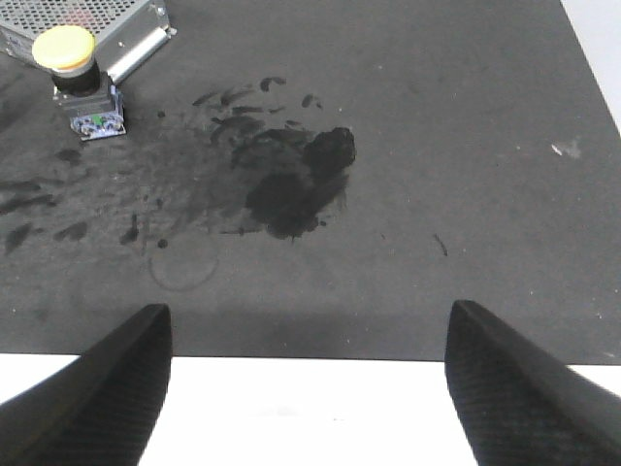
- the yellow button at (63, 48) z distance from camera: 31.2 centimeters.
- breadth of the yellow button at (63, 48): 3.8 centimeters.
